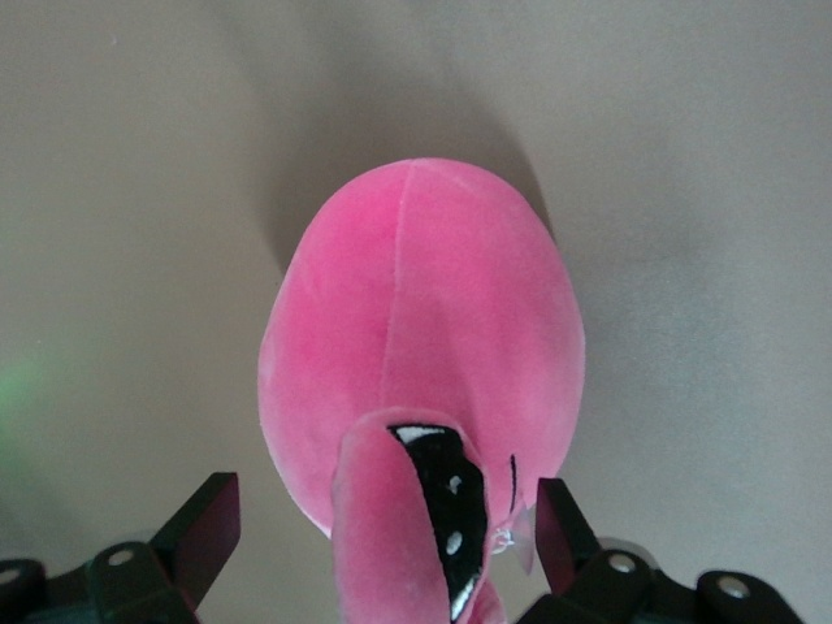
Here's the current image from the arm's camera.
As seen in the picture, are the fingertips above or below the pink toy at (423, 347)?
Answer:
In the picture, the fingertips are below the pink toy at (423, 347).
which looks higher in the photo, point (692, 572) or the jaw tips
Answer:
The jaw tips are higher in the photo.
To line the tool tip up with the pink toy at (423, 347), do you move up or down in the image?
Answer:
Should be up.
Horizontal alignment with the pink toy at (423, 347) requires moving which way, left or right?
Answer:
I'm going with right.
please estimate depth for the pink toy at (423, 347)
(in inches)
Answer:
The pink toy at (423, 347) sits about 5.8 inches away.
